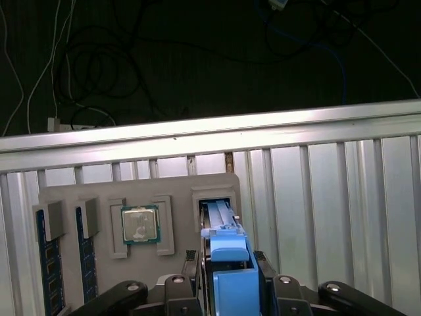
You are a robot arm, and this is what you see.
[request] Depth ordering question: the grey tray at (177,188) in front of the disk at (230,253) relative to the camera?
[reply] no
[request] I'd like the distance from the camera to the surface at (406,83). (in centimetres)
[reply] 112.3 cm
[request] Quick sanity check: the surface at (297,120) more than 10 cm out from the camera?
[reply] yes
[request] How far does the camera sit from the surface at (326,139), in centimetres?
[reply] 27.6 cm
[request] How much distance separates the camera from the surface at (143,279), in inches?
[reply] 10.7 in
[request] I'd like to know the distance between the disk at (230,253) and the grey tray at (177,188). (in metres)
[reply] 0.157 m
